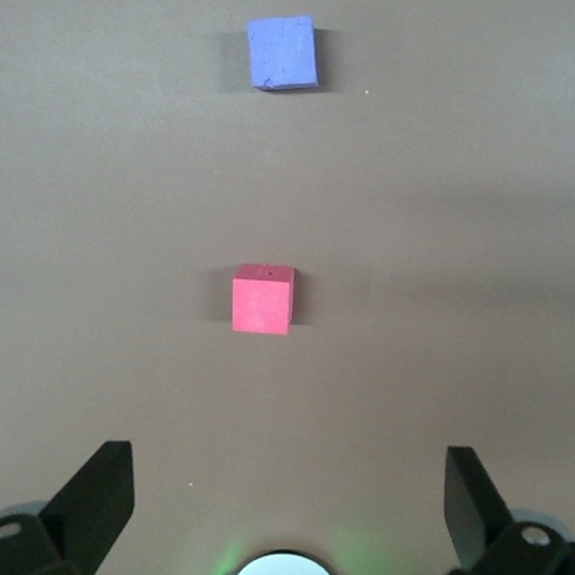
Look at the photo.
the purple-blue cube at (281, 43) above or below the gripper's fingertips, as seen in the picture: above
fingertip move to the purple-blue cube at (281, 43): 3cm to the left / 25cm up / 35cm forward
